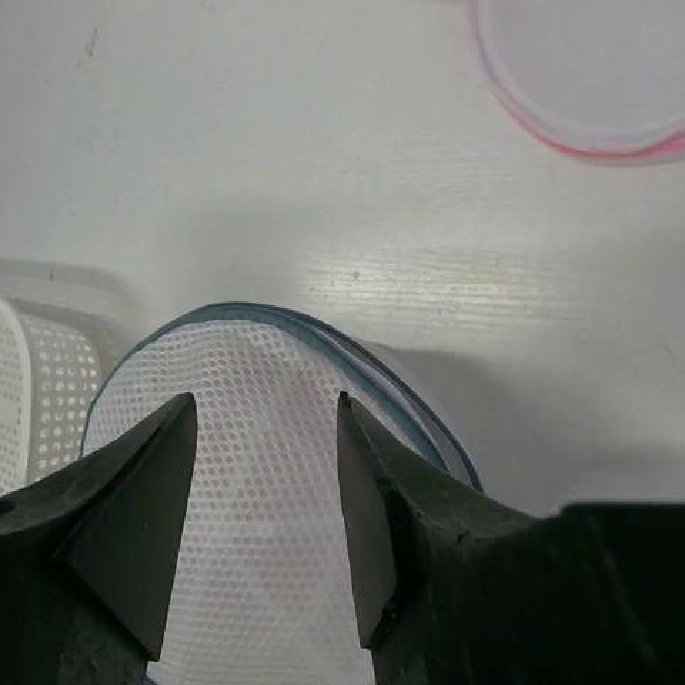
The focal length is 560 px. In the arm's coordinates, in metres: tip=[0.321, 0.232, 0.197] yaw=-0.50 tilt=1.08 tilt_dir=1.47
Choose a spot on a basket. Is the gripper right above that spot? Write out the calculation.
Basket: at (52, 388)
Where the gripper would land: (483, 395)
Offset right in the image ≈ -0.292 m
Offset up in the image ≈ 0.003 m
Image right, in the arm's axes = (cos(yaw), sin(yaw)) = (cos(-0.50), sin(-0.50)) = (0.878, -0.479)
Image up, in the arm's axes = (-sin(yaw), cos(yaw)) = (0.479, 0.878)
Move = offset right · image right + offset up · image up = -0.292 · (0.878, -0.479) + 0.003 · (0.479, 0.878) = (-0.255, 0.143) m
Goal = tip + move = (0.321, 0.232) + (-0.255, 0.143) = (0.066, 0.375) m
Distance to move = √((-0.255)² + 0.143²) = 0.292 m
Lined up (within 0.02 m)? 0.292 ≥ 0.02, so no
